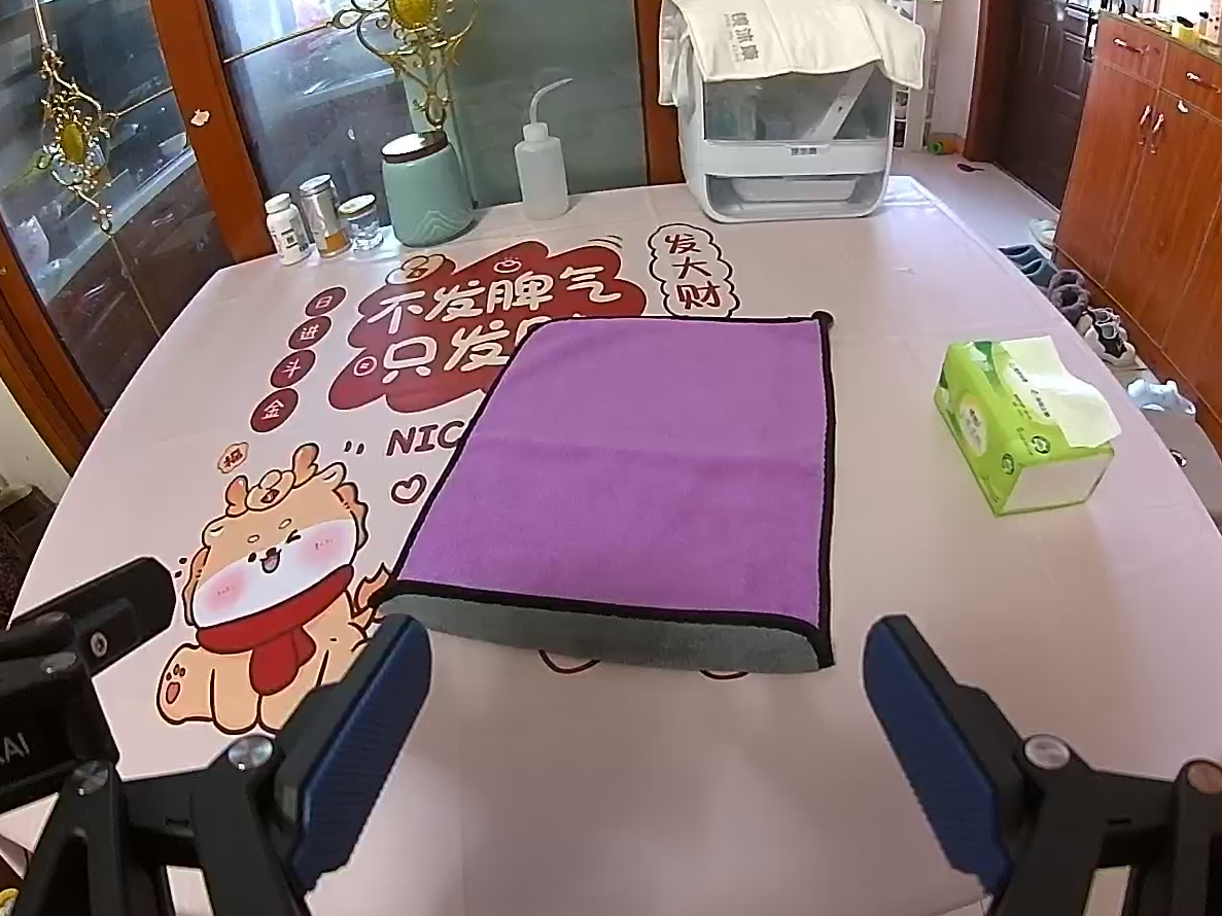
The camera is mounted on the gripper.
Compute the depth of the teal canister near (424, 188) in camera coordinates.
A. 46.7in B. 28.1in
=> B
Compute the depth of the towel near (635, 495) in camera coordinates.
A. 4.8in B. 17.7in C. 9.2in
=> B
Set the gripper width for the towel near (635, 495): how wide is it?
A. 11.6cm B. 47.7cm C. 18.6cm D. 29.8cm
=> D
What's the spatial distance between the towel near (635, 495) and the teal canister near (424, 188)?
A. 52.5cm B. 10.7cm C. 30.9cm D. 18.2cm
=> A
